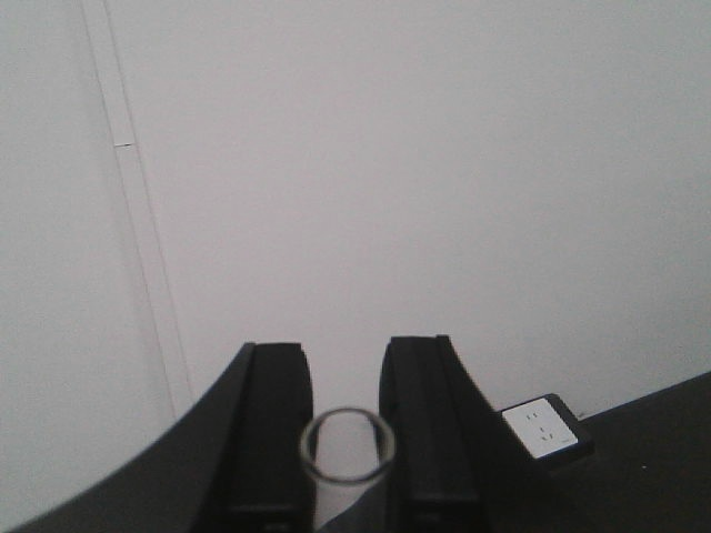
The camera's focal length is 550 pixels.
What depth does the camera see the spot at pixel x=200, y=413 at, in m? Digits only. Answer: 0.089
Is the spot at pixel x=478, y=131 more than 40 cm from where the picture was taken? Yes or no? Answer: yes
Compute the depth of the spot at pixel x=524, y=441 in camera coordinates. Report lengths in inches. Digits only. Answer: 33.2
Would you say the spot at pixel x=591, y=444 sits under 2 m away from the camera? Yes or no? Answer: yes
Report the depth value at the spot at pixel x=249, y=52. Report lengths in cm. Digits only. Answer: 72.5
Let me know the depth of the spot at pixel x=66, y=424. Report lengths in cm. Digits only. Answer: 69.2
